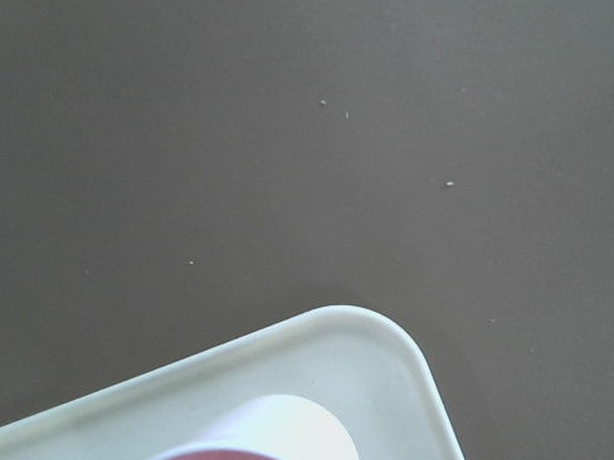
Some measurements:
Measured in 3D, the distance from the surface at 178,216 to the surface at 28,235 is seven centimetres.
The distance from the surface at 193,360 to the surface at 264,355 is three centimetres.
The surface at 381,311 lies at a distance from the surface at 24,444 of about sixteen centimetres.
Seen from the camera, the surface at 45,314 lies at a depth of twenty-five centimetres.
